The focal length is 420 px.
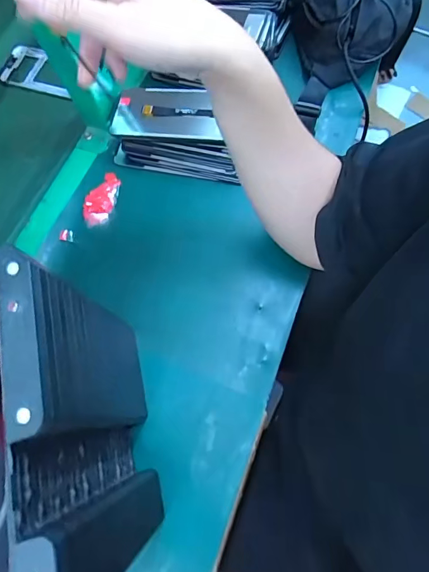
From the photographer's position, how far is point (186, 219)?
0.526 metres

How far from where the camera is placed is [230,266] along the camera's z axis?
1.670ft

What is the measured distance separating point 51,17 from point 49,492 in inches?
10.72

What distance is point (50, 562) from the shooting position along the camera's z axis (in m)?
0.207

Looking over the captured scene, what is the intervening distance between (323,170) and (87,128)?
1.138 feet

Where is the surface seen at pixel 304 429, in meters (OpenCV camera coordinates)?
(0.103, 0.158, 0.520)

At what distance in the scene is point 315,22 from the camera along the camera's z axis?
0.507m

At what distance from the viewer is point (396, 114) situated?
1.426 m

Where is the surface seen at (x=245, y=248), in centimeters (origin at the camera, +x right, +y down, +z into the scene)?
(3.8, -5.0, 52.0)

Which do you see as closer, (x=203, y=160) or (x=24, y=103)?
(x=203, y=160)

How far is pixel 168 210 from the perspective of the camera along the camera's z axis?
52.7 cm

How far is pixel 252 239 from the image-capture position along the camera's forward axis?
52.3cm

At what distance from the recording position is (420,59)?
1.477 m

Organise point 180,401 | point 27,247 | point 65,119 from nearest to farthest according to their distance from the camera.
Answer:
1. point 180,401
2. point 27,247
3. point 65,119

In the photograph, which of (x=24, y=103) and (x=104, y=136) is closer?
(x=104, y=136)

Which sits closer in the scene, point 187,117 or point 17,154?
point 187,117

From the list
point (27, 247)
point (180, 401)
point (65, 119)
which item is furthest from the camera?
point (65, 119)

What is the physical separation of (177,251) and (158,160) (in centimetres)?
12.0

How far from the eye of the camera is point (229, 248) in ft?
1.703

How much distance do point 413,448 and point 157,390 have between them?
248 millimetres

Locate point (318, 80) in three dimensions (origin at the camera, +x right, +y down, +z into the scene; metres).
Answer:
(0.144, -0.284, 0.538)

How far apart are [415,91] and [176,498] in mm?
1577

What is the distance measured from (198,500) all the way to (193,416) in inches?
2.81
